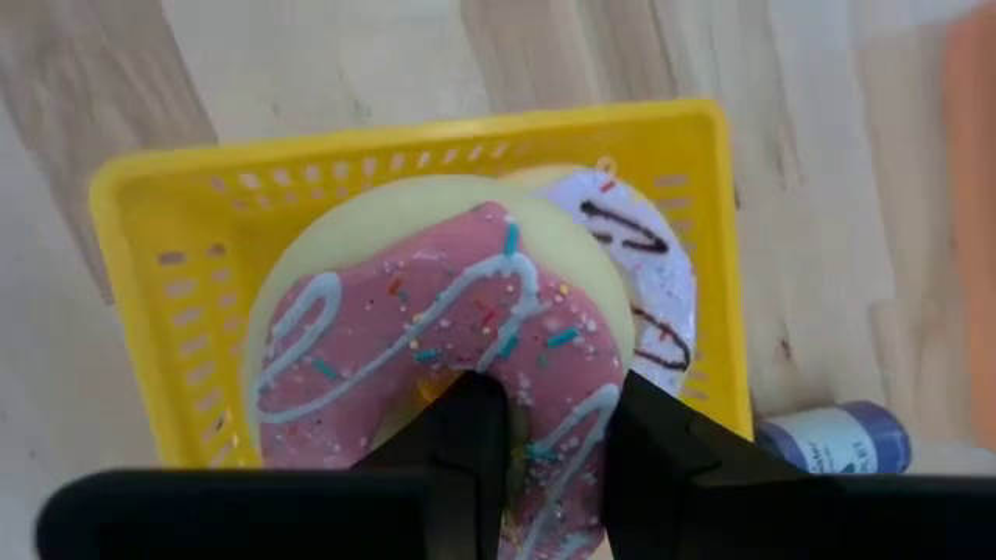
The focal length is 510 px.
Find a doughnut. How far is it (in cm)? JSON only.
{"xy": [603, 203], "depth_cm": 12.7}
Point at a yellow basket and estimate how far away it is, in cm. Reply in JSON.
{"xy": [203, 210], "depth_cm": 13.2}
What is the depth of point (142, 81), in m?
0.147
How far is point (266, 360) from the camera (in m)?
0.085
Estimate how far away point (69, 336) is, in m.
0.148
